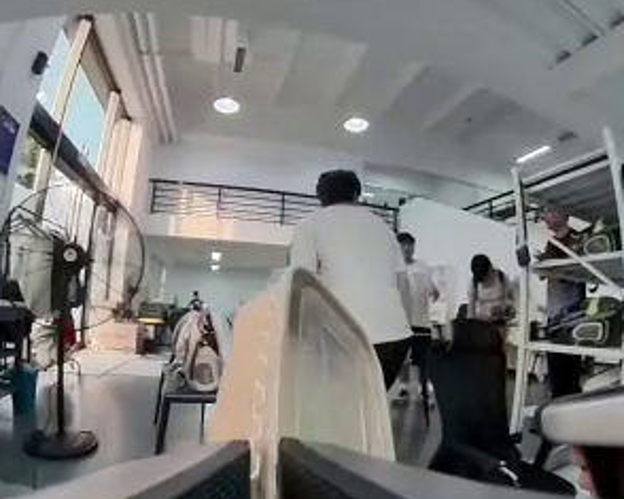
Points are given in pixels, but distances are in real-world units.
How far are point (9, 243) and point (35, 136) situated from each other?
151.2 centimetres

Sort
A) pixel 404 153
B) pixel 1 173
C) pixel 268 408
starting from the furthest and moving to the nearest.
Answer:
pixel 404 153
pixel 1 173
pixel 268 408

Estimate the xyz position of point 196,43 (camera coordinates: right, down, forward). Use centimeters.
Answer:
(-182.2, -354.4, 476.5)

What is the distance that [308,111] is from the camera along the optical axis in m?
6.68

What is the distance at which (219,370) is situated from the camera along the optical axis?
4.601 ft

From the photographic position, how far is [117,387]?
2478mm

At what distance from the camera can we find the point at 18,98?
1.82 metres

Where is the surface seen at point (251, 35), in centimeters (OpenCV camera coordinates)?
(-87.1, -352.4, 472.3)

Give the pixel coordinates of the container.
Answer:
(304, 364)

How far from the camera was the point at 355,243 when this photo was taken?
1.40m

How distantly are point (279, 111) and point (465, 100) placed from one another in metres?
3.74

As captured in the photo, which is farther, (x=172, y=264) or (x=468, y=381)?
(x=172, y=264)

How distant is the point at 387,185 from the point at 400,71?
8.284ft

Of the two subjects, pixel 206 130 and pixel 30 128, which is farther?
pixel 206 130

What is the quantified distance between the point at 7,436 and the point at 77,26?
184.23 inches

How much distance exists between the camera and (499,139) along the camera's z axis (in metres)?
6.65

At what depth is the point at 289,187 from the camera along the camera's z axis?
7.10 m

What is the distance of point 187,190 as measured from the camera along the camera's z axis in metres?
6.41
